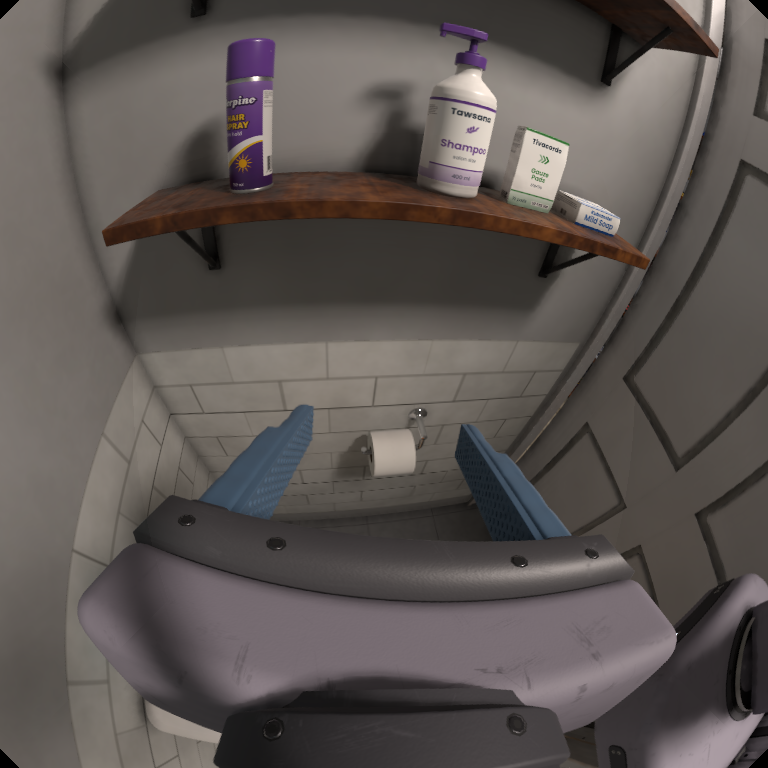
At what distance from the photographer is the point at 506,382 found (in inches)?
29.45

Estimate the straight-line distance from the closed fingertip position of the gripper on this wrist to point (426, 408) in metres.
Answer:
0.578

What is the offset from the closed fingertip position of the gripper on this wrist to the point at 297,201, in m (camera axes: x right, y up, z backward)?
(-0.079, 0.195, -0.041)

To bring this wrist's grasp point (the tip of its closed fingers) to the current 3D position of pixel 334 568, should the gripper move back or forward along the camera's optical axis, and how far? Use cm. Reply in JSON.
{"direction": "back", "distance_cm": 14.6}

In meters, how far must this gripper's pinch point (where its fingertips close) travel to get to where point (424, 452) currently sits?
0.772

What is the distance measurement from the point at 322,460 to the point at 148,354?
0.554 m

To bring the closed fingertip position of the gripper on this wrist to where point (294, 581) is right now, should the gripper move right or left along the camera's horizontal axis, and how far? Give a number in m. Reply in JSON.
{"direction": "left", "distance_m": 0.019}

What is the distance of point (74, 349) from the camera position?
0.311 m

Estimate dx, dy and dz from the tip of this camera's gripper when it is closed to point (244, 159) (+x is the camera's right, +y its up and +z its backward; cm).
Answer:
(-13.6, 24.8, -2.8)

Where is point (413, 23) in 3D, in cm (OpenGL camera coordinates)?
(3.5, 42.8, -20.1)

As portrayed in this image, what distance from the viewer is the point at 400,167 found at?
1.175 ft

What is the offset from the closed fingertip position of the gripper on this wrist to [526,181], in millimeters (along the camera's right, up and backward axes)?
(172, 278, -101)

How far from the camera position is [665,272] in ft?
1.559

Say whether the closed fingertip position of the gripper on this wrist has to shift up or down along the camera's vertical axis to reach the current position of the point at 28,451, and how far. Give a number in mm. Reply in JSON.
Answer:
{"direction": "down", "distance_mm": 50}

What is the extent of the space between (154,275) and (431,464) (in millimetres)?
924

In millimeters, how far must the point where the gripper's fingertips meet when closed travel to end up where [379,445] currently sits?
531

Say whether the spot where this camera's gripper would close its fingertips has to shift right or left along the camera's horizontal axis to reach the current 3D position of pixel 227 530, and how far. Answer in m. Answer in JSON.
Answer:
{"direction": "left", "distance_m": 0.039}

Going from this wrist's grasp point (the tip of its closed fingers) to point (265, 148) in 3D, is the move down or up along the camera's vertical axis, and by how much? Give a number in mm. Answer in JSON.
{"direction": "up", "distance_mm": 261}

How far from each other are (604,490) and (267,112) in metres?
1.006

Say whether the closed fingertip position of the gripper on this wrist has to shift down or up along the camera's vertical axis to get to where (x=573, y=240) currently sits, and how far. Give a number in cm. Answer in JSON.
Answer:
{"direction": "up", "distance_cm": 20.3}
